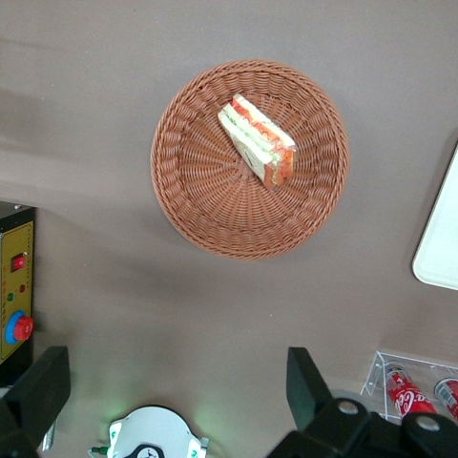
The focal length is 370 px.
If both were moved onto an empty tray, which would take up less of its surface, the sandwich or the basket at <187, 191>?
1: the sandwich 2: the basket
1
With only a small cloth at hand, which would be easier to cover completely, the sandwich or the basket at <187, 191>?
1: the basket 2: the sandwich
2
